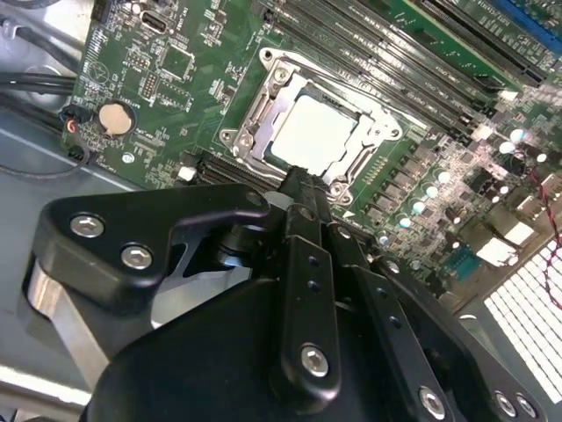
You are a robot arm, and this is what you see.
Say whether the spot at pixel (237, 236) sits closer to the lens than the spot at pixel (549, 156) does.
Yes.

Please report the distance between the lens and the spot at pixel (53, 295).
Approximately 7.0cm.

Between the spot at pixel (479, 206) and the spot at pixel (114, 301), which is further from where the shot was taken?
The spot at pixel (479, 206), it's more distant.

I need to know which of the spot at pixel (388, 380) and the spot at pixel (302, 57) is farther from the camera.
The spot at pixel (302, 57) is the more distant one.

